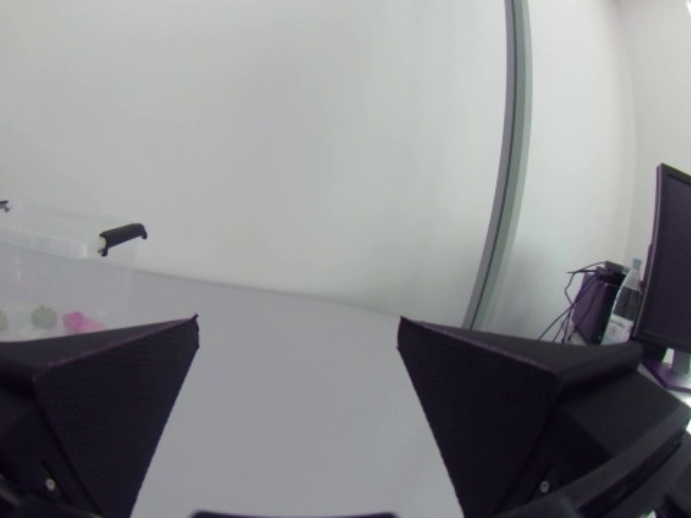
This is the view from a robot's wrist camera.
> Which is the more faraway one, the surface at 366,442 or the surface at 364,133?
The surface at 364,133
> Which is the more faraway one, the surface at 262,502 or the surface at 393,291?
The surface at 393,291
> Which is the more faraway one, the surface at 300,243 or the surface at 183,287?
The surface at 300,243
